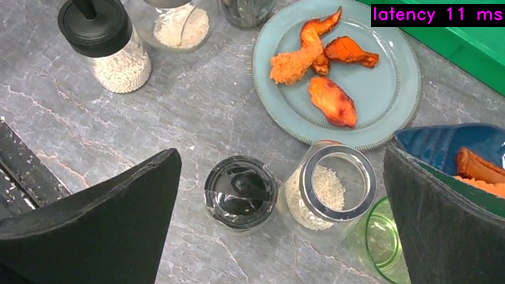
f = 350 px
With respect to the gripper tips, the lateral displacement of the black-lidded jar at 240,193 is 1.3 inches to the left.
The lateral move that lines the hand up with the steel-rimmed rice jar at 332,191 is 1.7 inches to the right.
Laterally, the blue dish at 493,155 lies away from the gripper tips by 10.2 inches to the right.
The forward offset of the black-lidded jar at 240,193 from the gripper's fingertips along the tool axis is 2.0 inches.
